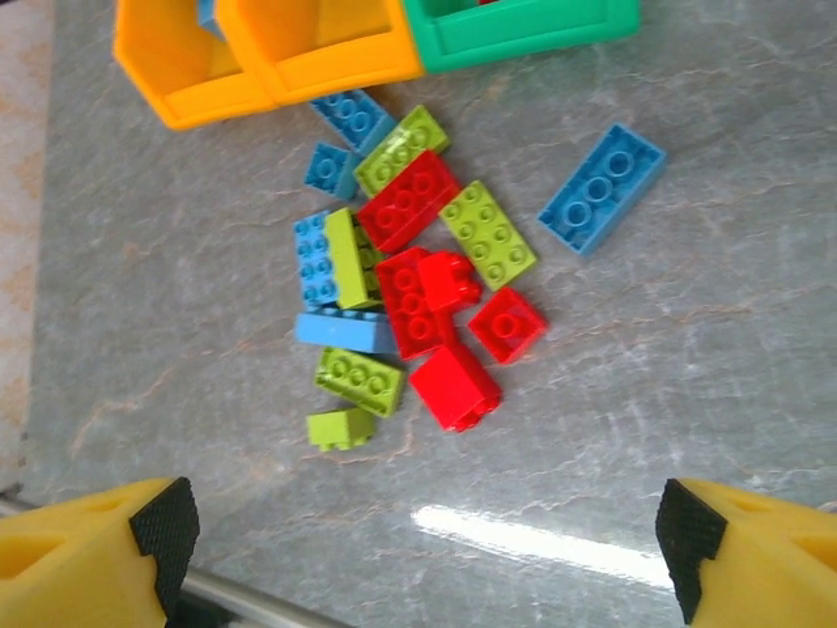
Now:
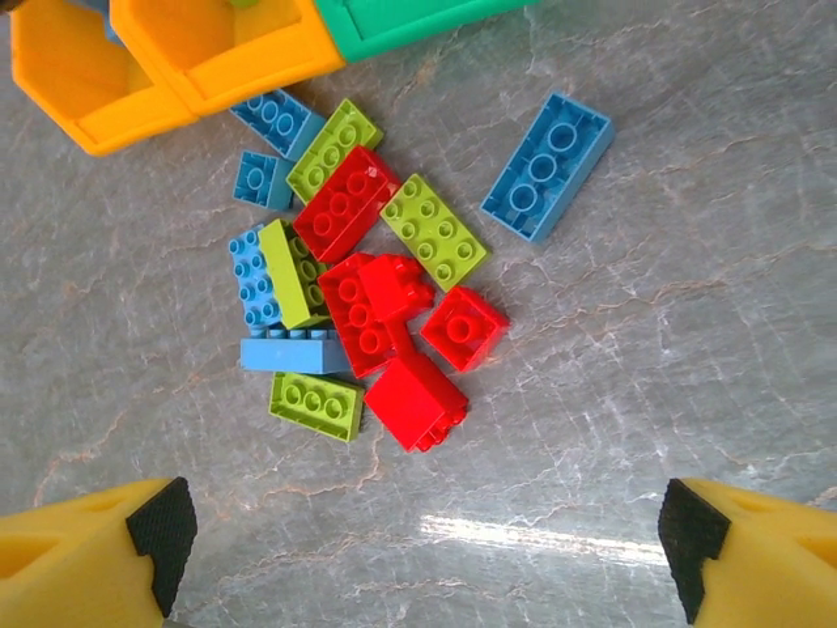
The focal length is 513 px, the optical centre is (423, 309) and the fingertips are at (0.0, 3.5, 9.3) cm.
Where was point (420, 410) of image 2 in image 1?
[460, 395]
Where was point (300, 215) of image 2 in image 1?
[364, 206]
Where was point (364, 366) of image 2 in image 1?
[410, 350]
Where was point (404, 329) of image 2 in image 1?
[450, 320]
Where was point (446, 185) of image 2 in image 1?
[504, 194]
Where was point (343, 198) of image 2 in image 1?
[407, 195]
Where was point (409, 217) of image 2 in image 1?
[467, 220]
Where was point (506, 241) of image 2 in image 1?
[554, 251]
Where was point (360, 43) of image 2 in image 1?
[441, 58]
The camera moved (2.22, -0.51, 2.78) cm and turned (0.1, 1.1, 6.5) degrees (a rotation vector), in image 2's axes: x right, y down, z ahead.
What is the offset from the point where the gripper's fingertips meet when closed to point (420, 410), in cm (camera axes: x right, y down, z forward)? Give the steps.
Same point in image 1: (460, 395)
Lens distortion: small
Corrected for the turn = (460, 395) rotated by (-0.1, -1.1, -6.5) degrees = (460, 392)
Disparity in x = 460 - 420 = 40 px
Pixels from centre = 460 - 423 = 37 px
Depth = (focal length × move right - pixels from centre × move ahead) / disparity = (513 × 2.22 - 37 × 2.78) / 40 = (1138.86 - 102.86) / 40 = 1036 / 40 = 25.9 cm
Right of the camera = (x - centre x) × depth / focal length = (420 - 423) × 25.9 / 513 = -0.2 cm
Down from the camera = (y - centre y) × depth / focal length = (410 - 309) × 25.9 / 513 = 5.1 cm
Offset = (right, down, depth) - fingertips = (-0.2, 5.1, 25.9) - (0.0, 3.5, 9.3) = (-0.2, 1.6, 16.6) cm
Between the fingers? no
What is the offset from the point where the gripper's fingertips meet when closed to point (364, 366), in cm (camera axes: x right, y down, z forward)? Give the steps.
Same point in image 1: (410, 350)
Lens distortion: small
Corrected for the turn = (410, 350) rotated by (-0.1, -1.1, -6.5) degrees = (405, 353)
Disparity in x = 405 - 364 = 41 px
Pixels from centre = 405 - 423 = -18 px
Depth = (focal length × move right - pixels from centre × move ahead) / disparity = (513 × 2.22 - (-18) × 2.78) / 41 = (1138.86 - (-50.04)) / 41 = 1188.9 / 41 = 29.0 cm
Right of the camera = (x - centre x) × depth / focal length = (364 - 423) × 29.0 / 513 = -3.3 cm
Down from the camera = (y - centre y) × depth / focal length = (366 - 309) × 29.0 / 513 = 3.2 cm
Offset = (right, down, depth) - fingertips = (-3.3, 3.2, 29.0) - (0.0, 3.5, 9.3) = (-3.3, -0.3, 19.7) cm
Between the fingers? no
